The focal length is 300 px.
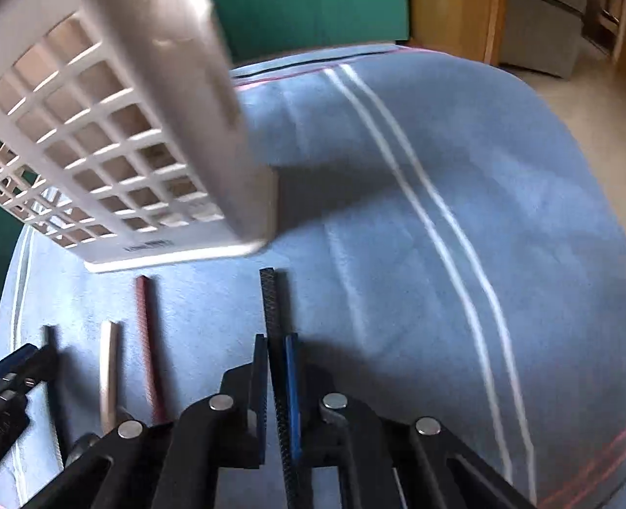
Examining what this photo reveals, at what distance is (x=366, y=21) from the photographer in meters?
1.085

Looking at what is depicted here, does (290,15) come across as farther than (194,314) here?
Yes

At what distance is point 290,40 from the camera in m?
1.146

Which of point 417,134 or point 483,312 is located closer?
point 483,312

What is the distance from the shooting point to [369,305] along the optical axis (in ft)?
0.435

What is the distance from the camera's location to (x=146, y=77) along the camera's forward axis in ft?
0.202

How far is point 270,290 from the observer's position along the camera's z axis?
0.138 m

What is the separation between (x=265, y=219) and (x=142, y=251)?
0.235 ft

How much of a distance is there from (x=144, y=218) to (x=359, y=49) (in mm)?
227

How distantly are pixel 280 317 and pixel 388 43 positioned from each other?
1.574 m

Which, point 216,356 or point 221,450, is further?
point 216,356

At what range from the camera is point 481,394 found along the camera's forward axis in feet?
0.349

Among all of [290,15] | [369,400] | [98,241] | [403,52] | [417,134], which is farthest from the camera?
[290,15]

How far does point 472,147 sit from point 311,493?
20.6 cm

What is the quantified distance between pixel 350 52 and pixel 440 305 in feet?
0.716

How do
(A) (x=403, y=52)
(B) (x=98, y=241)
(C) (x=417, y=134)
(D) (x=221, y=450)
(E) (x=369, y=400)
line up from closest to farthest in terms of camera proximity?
(D) (x=221, y=450)
(E) (x=369, y=400)
(B) (x=98, y=241)
(C) (x=417, y=134)
(A) (x=403, y=52)

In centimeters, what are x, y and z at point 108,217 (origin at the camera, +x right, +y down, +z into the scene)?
(-9.4, -1.9, 11.5)

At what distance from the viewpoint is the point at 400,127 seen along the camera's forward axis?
176 millimetres

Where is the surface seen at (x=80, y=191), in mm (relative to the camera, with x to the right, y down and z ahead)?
(-96, -28, 95)

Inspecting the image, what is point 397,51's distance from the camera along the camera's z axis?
8.30 inches

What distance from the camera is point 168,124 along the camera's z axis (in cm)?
7.7

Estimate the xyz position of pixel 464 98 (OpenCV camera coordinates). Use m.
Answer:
(0.117, -0.117, 0.182)

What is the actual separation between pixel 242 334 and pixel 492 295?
12.1 centimetres
